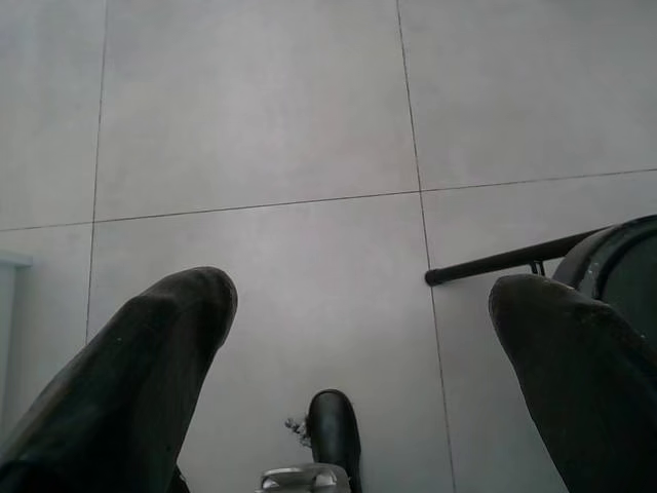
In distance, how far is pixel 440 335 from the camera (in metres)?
0.636

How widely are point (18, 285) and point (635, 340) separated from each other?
86.8cm

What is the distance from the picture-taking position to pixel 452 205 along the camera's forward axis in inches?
26.26

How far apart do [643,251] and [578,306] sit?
0.309m

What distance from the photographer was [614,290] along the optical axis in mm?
310

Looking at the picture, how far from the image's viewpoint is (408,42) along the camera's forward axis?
717mm

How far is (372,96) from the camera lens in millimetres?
705

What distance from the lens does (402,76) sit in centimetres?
70.7

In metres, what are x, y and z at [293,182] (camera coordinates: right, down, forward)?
(-0.060, -0.101, 0.693)

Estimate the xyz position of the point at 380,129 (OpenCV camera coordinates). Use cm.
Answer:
(8.6, -19.0, 69.5)

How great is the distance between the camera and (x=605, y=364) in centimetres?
6.7

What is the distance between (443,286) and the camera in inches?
25.60

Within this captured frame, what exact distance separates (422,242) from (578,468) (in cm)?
59.5

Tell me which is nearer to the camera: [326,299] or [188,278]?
[188,278]

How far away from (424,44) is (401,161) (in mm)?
216

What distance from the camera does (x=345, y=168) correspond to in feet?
2.262

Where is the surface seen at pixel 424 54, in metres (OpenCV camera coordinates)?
(0.165, -0.324, 0.711)

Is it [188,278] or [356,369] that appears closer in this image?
[188,278]

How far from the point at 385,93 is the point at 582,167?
34.5 cm

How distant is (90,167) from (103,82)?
16.4 cm

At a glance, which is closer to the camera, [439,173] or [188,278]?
[188,278]
